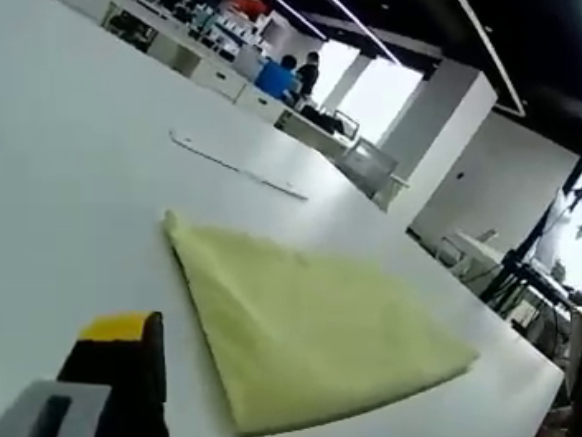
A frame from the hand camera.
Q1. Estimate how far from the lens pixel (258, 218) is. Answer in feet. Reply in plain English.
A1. The depth is 1.5 feet.

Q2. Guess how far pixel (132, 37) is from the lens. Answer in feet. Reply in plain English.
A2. It's 12.6 feet away.

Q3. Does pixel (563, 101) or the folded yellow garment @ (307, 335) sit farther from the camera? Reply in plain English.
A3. Looks like pixel (563, 101).

